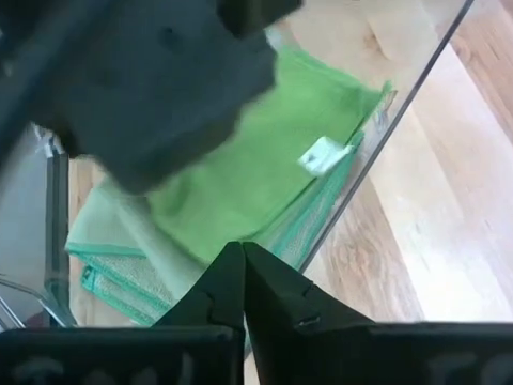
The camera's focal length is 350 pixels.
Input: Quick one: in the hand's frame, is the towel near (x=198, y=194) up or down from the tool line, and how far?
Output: Down 2.3 cm
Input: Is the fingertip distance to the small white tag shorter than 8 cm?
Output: No
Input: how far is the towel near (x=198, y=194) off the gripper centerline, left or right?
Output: Left 1.6 cm
